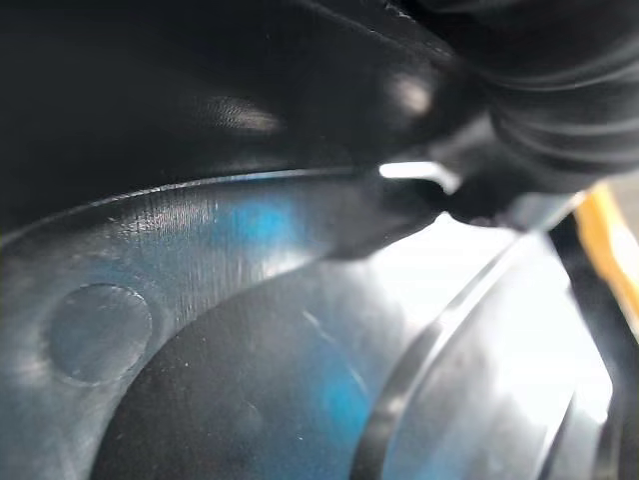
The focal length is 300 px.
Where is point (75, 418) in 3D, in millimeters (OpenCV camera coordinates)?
(-59, 39, 70)

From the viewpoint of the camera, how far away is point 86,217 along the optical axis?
7.7cm

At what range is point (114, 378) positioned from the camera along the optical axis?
0.08 meters

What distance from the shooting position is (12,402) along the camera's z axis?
0.06 meters

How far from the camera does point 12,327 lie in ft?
0.22

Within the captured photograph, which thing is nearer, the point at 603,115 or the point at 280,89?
the point at 603,115

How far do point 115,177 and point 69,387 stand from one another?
0.170 feet

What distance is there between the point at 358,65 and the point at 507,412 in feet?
0.43

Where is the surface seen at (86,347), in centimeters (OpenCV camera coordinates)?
(-6.0, 2.4, 7.5)

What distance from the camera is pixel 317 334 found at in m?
0.10

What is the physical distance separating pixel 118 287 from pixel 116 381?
2.4cm

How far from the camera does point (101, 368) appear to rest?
0.249 ft

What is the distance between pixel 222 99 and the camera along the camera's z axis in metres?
0.07

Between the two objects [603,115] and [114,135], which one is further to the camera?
[114,135]

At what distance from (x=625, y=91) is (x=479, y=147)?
4.1 centimetres

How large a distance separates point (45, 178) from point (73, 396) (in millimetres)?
51

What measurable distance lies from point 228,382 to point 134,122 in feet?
0.23

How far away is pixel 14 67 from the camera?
93 mm

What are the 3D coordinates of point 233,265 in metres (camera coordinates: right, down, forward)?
(-0.029, 0.005, 0.091)

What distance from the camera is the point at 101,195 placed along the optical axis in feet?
0.25

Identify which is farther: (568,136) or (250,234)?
(250,234)
